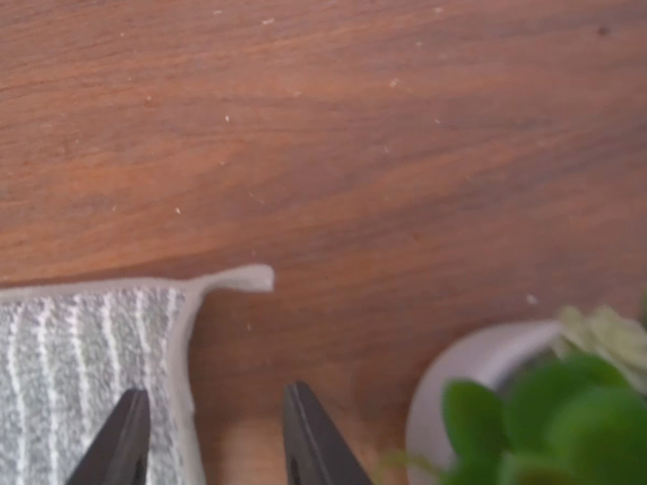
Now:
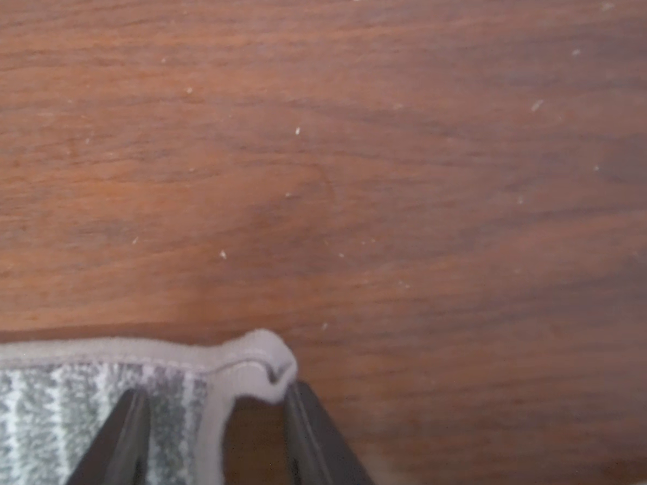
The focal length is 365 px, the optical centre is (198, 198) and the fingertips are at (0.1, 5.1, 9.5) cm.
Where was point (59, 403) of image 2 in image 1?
[76, 318]
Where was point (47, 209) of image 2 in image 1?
[49, 193]
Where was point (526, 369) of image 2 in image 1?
[397, 267]
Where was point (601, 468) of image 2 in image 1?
[453, 330]
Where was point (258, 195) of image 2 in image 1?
[201, 166]
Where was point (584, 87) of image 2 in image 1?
[425, 66]
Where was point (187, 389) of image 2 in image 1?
[171, 301]
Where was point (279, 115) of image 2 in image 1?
[213, 109]
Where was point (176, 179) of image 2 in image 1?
[142, 161]
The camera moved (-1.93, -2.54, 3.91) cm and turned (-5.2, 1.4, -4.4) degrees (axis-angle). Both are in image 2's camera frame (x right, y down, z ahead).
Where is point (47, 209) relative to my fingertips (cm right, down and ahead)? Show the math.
Same point in image 1: (49, 193)
Lens distortion: small
Without the rotation = (49, 193) rotated by (5.2, -1.4, 4.4) degrees = (40, 148)
Shift in y = 148 - 209 = -61 px
Pixels from centre = 148 - 198 = -50 px
Depth = (focal length × move down - pixels from centre × move ahead) / shift = (365 × (-2.54) - (-50) × 3.91) / (-61) = (-927.1 - (-195.5)) / (-61) = -731.6 / (-61) = 12.0 cm
Right of the camera = (x - centre x) × depth / focal length = (47 - 198) × 12.0 / 365 = -5.0 cm
Down from the camera = (y - centre y) × depth / focal length = (209 - 198) × 12.0 / 365 = 0.4 cm
From the fingertips = (right, down, depth) - fingertips = (-5.0, 0.4, 12.0) - (0.1, 5.1, 9.5) = (-5.1, -4.7, 2.5) cm
Would closing now pinch that exact spot? no
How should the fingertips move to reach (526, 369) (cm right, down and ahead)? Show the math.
Same point in image 1: (397, 267)
Lens distortion: small
Without the rotation = (397, 267) rotated by (5.2, -1.4, 4.4) degrees = (378, 247)
Shift in x = 378 - 526 = -148 px
Pixels from centre = 378 - 198 = 180 px
Depth = (focal length × move right - pixels from centre × move ahead) / shift = (365 × (-1.93) - 180 × 3.91) / (-148) = (-704.45 - 703.8) / (-148) = -1408.25 / (-148) = 9.5 cm
Right of the camera ≈ 8.6 cm
Down from the camera ≈ 4.2 cm
From the fingertips = (right, down, depth) - fingertips = (8.6, 4.2, 9.5) - (0.1, 5.1, 9.5) = (8.5, -0.9, 0.0) cm
Would closing now pinch that exact spot? no
